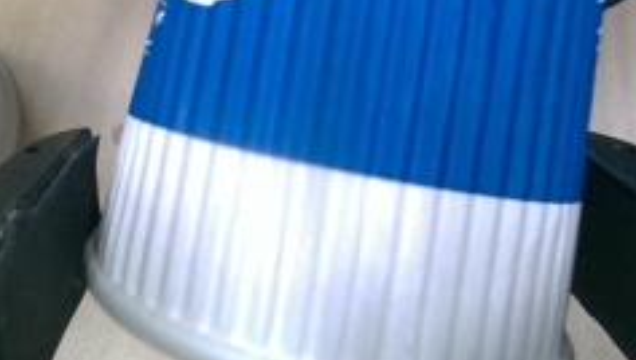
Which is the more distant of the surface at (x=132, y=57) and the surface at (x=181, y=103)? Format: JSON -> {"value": "surface at (x=132, y=57)"}
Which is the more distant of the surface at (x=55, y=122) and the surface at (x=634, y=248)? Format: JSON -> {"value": "surface at (x=55, y=122)"}
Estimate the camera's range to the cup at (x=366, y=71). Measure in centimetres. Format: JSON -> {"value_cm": 5.6}
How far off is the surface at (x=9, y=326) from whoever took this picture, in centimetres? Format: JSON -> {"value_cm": 6.5}
